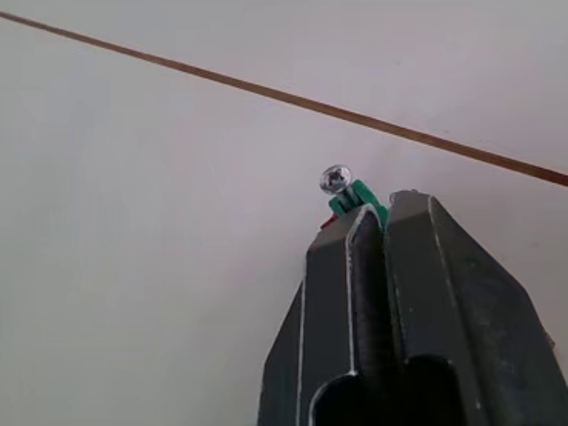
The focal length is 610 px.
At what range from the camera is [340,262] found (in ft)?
0.254

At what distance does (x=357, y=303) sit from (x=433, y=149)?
7.3 cm

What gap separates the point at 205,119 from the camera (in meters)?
0.169

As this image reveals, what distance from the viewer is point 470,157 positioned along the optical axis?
13.1 centimetres

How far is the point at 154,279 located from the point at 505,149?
0.090 metres

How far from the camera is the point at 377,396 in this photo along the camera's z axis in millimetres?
65

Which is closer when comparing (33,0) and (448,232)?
(448,232)

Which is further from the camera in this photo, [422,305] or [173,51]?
[173,51]

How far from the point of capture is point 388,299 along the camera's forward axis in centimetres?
7.5

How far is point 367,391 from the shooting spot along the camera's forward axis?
0.064 m

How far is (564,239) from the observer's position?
0.114 m

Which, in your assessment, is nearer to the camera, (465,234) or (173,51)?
(465,234)

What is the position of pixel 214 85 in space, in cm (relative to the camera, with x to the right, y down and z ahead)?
(-1.9, -3.6, 17.1)

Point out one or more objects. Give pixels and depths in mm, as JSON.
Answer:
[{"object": "tiny screw", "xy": [339, 176], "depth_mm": 120}]

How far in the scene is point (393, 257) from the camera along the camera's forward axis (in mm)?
75

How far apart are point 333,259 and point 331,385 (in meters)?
0.020

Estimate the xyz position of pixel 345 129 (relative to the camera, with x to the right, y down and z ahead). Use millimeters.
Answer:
(15, -21, 148)

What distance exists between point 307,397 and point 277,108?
0.106 m
